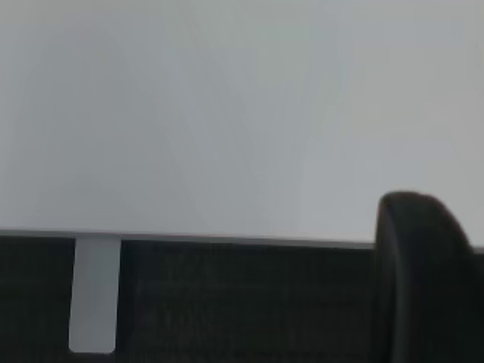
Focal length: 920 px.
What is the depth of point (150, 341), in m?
1.286
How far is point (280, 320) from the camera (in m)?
1.292
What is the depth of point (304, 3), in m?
0.519
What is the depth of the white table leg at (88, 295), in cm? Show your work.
Physical size ≈ 6.3 cm
Endpoints: (72, 295), (117, 297)
Size in the image = √((117 - 72)² + (297 - 295)²) = 45 px
Depth = focal length · physical size / size in the image = 920 · 6.3 / 45 = 128.8 cm
